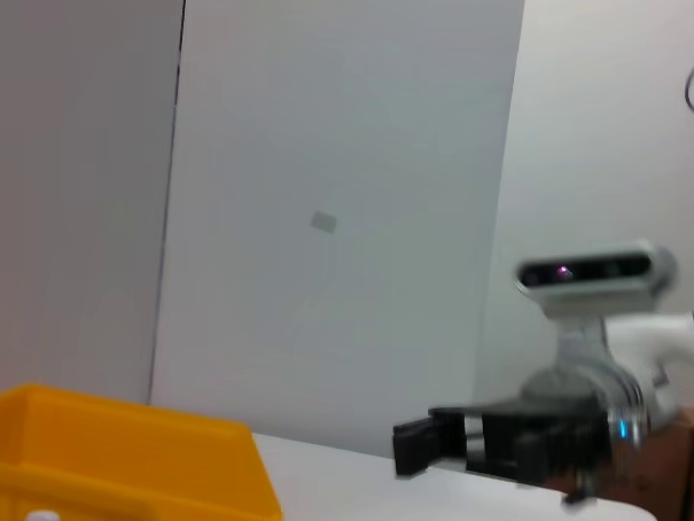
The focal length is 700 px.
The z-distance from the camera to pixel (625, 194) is 255.0 cm.
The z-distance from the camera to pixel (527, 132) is 257.1 cm.
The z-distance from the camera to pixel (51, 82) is 62.9 cm.
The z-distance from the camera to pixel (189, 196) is 86.8 cm.
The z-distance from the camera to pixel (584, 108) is 253.0 cm.
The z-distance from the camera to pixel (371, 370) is 84.0 cm.
